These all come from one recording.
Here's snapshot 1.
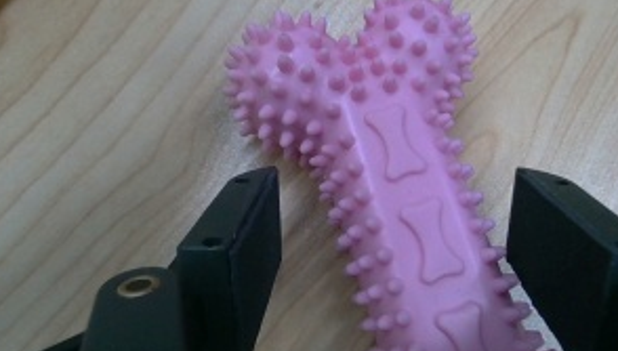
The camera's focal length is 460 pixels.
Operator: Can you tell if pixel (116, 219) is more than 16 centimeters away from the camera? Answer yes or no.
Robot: No
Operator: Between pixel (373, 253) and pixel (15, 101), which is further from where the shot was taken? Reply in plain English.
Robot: I'd go with pixel (15, 101).
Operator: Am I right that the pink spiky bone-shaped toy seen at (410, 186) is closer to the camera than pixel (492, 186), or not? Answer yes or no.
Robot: Yes
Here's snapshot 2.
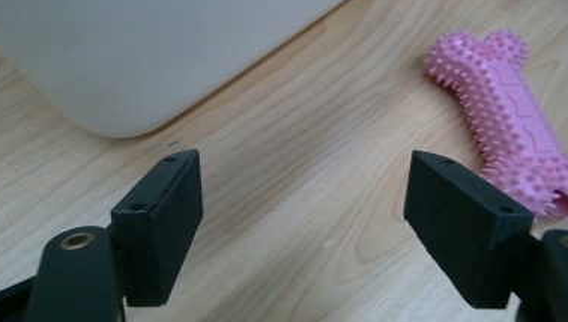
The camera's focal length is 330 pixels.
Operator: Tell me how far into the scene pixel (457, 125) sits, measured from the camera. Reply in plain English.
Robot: That's 19.8 centimeters.
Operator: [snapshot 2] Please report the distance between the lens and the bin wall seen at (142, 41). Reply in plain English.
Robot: It's 12.0 centimeters away.
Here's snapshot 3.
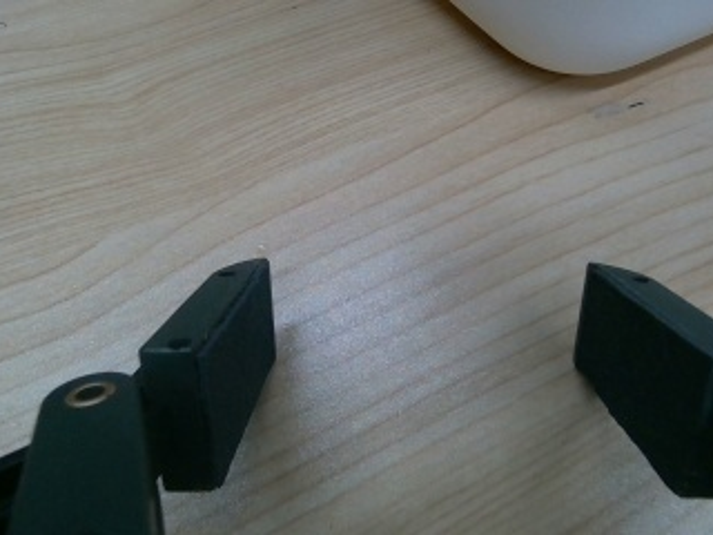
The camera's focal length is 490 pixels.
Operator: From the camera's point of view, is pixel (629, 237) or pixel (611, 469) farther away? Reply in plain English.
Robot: Farther: pixel (629, 237)
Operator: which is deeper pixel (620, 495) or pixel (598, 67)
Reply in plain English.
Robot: Probably pixel (598, 67).
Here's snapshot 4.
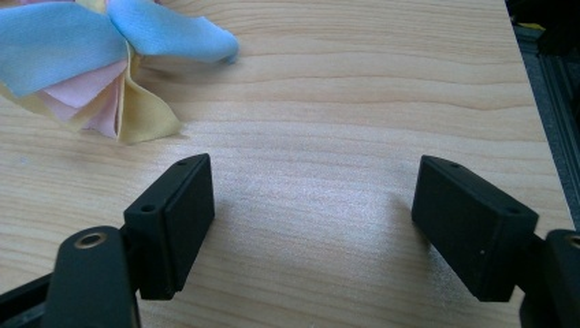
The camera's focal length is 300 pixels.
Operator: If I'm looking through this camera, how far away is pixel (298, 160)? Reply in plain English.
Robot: Looks like 11.3 centimeters.
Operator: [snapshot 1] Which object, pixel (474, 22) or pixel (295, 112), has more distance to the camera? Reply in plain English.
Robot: Pixel (474, 22) is further away.
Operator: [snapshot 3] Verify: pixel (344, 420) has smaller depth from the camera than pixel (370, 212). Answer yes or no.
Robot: Yes
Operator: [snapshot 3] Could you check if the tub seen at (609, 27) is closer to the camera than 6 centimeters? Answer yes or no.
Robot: No
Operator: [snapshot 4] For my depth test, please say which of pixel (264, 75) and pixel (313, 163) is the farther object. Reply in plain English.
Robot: My answer is pixel (264, 75).
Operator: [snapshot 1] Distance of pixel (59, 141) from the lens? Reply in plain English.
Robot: Roughly 12.1 centimeters from the viewpoint.
